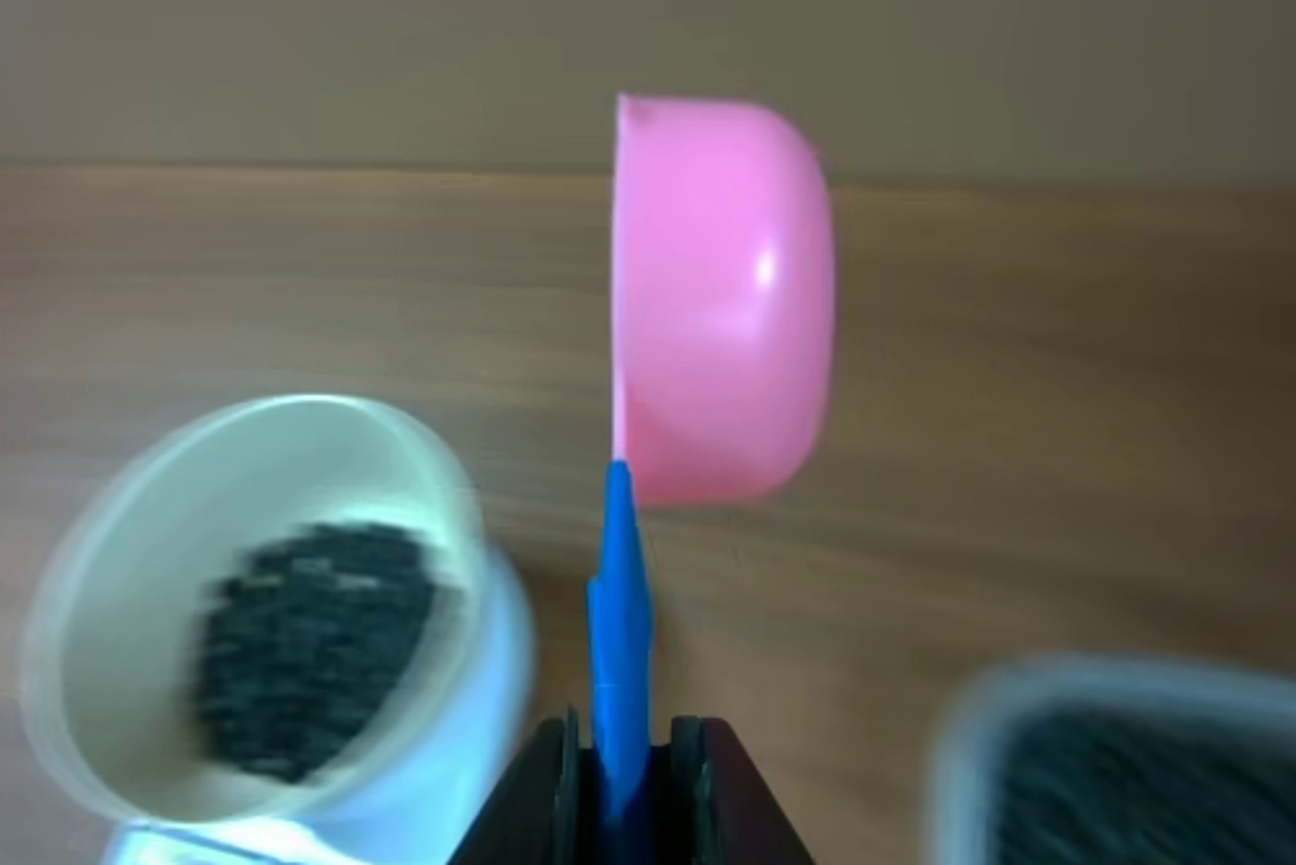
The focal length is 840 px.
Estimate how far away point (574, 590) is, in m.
0.393
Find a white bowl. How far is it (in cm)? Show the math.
Location: (287, 463)
Edges: (253, 401), (253, 814)
Span in the image = 814 - 401 = 413 px
True span ≈ 16.1 cm
Distance from the camera = focal length · true span / span in the image = 840 · 16.1 / 413 = 32.7 cm
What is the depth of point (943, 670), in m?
0.347
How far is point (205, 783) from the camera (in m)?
0.316
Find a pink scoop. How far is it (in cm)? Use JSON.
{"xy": [724, 246], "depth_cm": 12.7}
